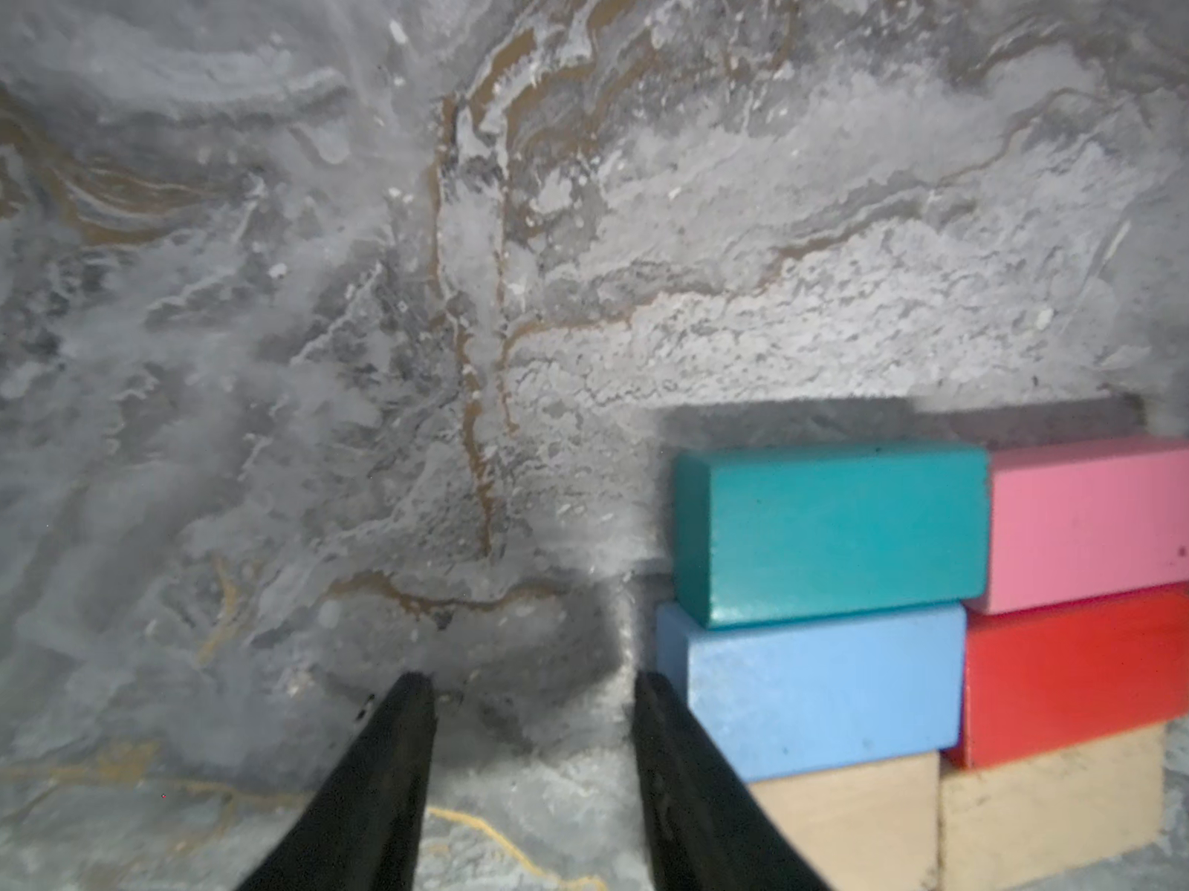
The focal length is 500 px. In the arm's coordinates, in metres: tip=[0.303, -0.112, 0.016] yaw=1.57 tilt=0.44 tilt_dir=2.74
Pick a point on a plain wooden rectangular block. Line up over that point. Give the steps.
Plain wooden rectangular block: at (1044, 814)
Going straight down, the gripper lands at: (529, 681)
Offset right in the image: about 0.111 m
Offset up in the image: about -0.032 m
Image right, in the arm's axes = (cos(yaw), sin(yaw)) = (cos(1.57), sin(1.57)) = (0.001, 1.000)
Image up, in the arm's axes = (-sin(yaw), cos(yaw)) = (-1.000, 0.001)
Move = offset right * image right + offset up * image up = 0.111 * (0.001, 1.000) + (-0.032) * (-1.000, 0.001) = (0.032, 0.111) m
Target = tip + move = (0.303, -0.112) + (0.032, 0.111) = (0.335, -0.001) m
Length of the move = sqrt(0.032^2 + 0.111^2) = 0.116 m
Lined up before moving (within 0.02 m)? 0.116 >= 0.02, so no
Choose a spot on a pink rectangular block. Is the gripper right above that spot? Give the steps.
Pink rectangular block: at (1103, 511)
Going straight down, the gripper lands at: (529, 681)
Offset right in the image: about 0.119 m
Offset up in the image: about 0.031 m
Image right, in the arm's axes = (cos(yaw), sin(yaw)) = (cos(1.57), sin(1.57)) = (0.001, 1.000)
Image up, in the arm's axes = (-sin(yaw), cos(yaw)) = (-1.000, 0.001)
Move = offset right * image right + offset up * image up = 0.119 * (0.001, 1.000) + 0.031 * (-1.000, 0.001) = (-0.031, 0.119) m
Target = tip + move = (0.303, -0.112) + (-0.031, 0.119) = (0.272, 0.007) m
Length of the move = sqrt((-0.031)^2 + 0.119^2) = 0.123 m
Lined up (within 0.02 m)? 0.123 >= 0.02, so no
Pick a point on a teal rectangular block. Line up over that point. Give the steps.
Teal rectangular block: at (816, 530)
Going straight down, the gripper lands at: (529, 681)
Offset right in the image: about 0.052 m
Offset up in the image: about 0.031 m
Image right, in the arm's axes = (cos(yaw), sin(yaw)) = (cos(1.57), sin(1.57)) = (0.001, 1.000)
Image up, in the arm's axes = (-sin(yaw), cos(yaw)) = (-1.000, 0.001)
Move = offset right * image right + offset up * image up = 0.052 * (0.001, 1.000) + 0.031 * (-1.000, 0.001) = (-0.031, 0.052) m
Target = tip + move = (0.303, -0.112) + (-0.031, 0.052) = (0.272, -0.060) m
Length of the move = sqrt((-0.031)^2 + 0.052^2) = 0.061 m
Lined up before moving (within 0.02 m)? 0.061 >= 0.02, so no
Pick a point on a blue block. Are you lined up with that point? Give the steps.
Blue block: at (821, 694)
Going straight down, the gripper lands at: (529, 681)
Offset right in the image: about 0.055 m
Offset up in the image: about 0.001 m
Image right, in the arm's axes = (cos(yaw), sin(yaw)) = (cos(1.57), sin(1.57)) = (0.001, 1.000)
Image up, in the arm's axes = (-sin(yaw), cos(yaw)) = (-1.000, 0.001)
Move = offset right * image right + offset up * image up = 0.055 * (0.001, 1.000) + 0.001 * (-1.000, 0.001) = (-0.001, 0.055) m
Target = tip + move = (0.303, -0.112) + (-0.001, 0.055) = (0.302, -0.057) m
Length of the move = sqrt((-0.001)^2 + 0.055^2) = 0.055 m
Lined up (within 0.02 m)? 0.055 >= 0.02, so no
